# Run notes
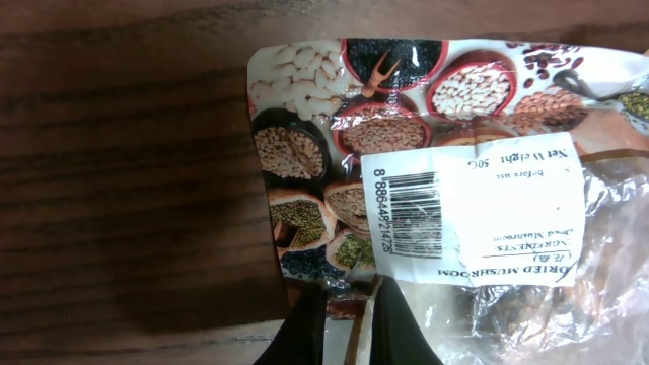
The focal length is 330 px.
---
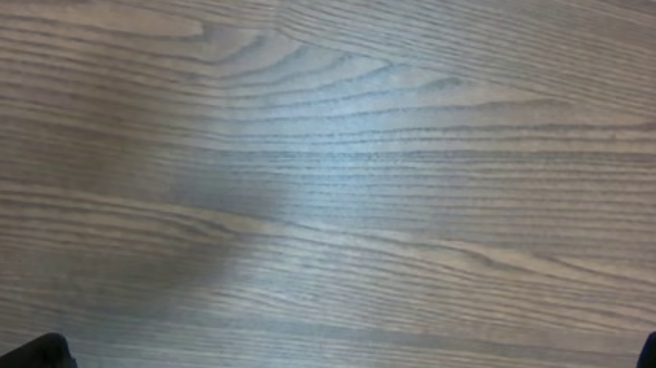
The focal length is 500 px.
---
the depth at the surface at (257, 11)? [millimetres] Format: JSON {"value_mm": 338}
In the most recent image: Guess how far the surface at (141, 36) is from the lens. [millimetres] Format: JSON {"value_mm": 323}
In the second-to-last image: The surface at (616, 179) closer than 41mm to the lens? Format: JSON {"value": false}
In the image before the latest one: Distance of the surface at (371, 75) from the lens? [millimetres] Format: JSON {"value_mm": 83}
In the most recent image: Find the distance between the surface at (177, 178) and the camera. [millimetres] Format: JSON {"value_mm": 332}
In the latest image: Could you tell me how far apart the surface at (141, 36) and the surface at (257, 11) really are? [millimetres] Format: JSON {"value_mm": 77}
